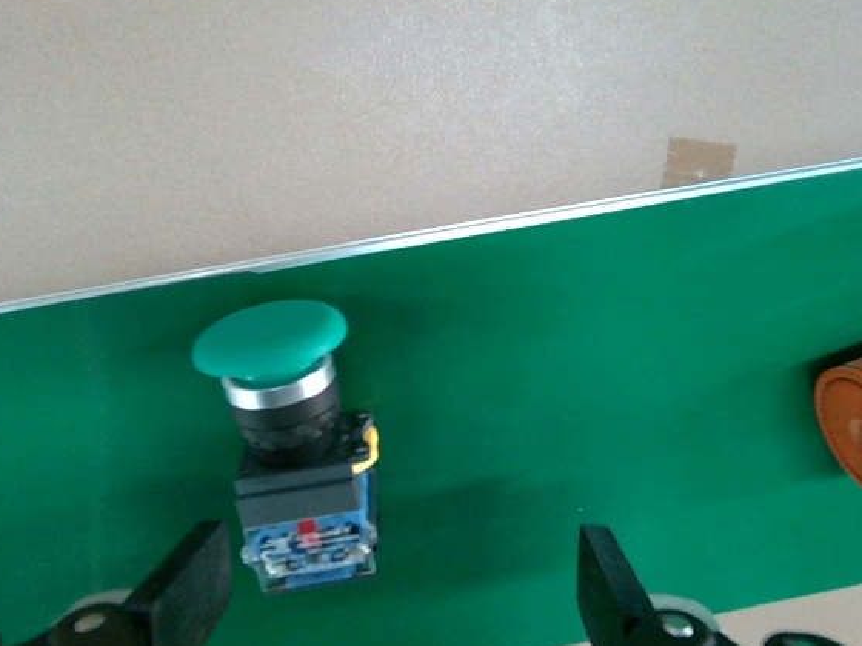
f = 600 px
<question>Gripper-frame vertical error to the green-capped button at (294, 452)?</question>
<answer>up by 2.6 centimeters</answer>
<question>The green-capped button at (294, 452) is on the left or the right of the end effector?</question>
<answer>left</answer>
